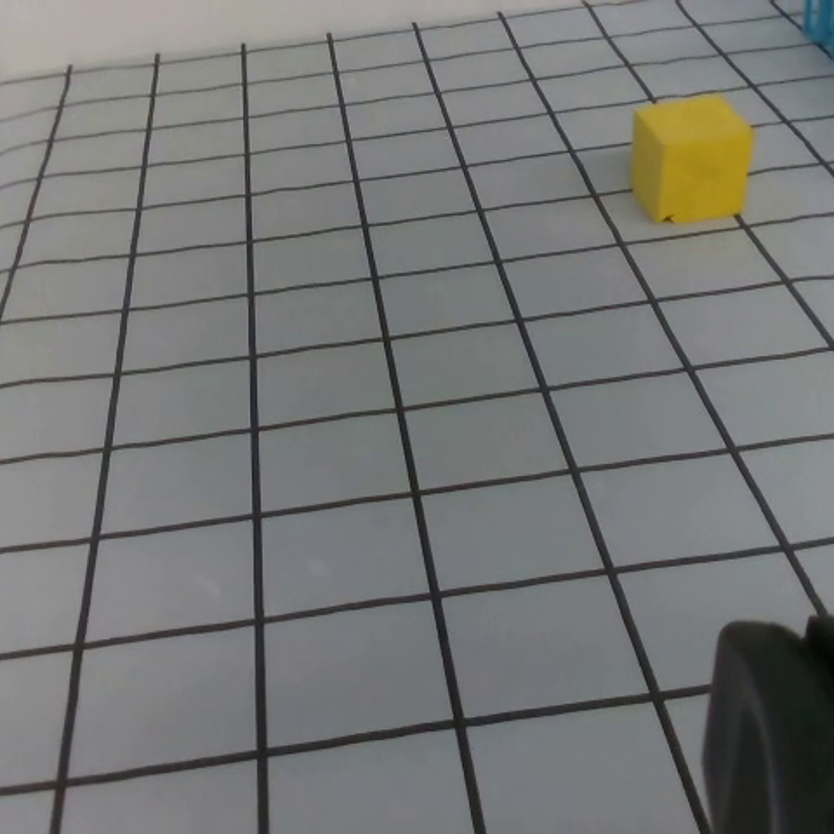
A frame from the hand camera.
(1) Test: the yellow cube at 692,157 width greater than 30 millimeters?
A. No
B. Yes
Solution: B
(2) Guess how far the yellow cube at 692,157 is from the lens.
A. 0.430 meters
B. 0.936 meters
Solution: A
